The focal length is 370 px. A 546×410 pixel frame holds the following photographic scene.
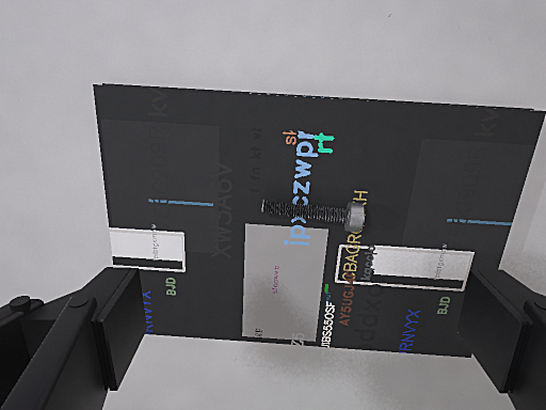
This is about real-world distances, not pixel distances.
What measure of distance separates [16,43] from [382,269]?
22.8 cm

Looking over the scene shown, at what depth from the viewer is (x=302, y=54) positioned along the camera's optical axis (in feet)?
0.606

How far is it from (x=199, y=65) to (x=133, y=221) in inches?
3.63

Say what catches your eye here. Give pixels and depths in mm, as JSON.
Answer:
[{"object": "book", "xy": [312, 155], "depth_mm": 191}, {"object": "bolt", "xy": [347, 215], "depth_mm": 191}]

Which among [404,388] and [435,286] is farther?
[404,388]

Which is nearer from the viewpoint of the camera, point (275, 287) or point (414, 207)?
point (414, 207)

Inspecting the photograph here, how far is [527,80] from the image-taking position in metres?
0.184

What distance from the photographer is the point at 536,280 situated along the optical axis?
0.223 m

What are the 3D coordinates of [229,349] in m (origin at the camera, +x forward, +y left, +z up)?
(0.252, 0.029, -0.098)

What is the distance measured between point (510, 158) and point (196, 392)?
24.8 centimetres

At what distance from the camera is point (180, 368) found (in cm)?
26.0

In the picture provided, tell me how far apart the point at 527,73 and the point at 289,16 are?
12.0 cm

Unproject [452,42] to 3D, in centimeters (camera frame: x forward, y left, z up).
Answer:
(18.0, -8.7, 7.9)

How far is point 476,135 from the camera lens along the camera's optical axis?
0.184 m

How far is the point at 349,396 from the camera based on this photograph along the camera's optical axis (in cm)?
26.2

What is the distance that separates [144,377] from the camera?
0.865 feet

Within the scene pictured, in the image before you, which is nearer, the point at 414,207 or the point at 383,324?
the point at 414,207

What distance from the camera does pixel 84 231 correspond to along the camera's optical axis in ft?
0.737
